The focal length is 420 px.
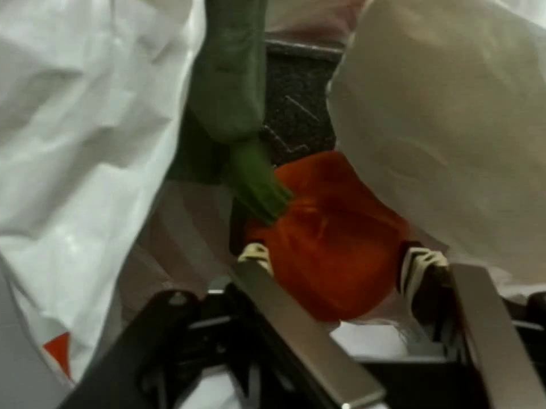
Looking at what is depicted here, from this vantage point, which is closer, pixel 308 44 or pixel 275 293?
pixel 275 293

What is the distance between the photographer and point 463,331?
0.11m

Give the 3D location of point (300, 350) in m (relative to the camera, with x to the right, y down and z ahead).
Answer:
(0.006, 0.030, 0.087)

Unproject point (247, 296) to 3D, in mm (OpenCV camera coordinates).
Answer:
(-7, 25, 114)

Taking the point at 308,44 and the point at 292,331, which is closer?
the point at 292,331

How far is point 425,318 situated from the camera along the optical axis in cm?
15.0

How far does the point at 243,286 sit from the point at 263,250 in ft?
0.14

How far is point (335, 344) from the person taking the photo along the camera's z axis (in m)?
0.09

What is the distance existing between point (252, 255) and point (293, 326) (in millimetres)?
58

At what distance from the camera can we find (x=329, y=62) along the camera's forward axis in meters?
0.22

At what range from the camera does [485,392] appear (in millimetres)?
78

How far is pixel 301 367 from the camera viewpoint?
0.08m

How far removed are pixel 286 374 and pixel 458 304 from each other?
5.5 cm

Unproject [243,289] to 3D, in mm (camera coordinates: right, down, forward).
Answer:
(-8, 24, 117)

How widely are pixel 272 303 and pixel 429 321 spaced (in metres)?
0.07

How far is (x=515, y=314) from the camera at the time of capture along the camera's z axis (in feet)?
0.41

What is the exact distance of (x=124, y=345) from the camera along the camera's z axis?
3.65 inches

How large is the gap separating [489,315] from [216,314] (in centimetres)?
7.0

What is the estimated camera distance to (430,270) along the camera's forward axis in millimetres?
147

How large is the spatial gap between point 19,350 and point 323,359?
426 millimetres
